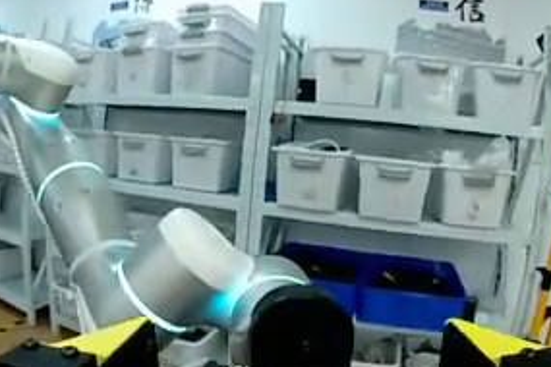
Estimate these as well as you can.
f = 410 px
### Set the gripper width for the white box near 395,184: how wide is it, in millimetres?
243 mm.

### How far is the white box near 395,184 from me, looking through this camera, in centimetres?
145.5 cm.

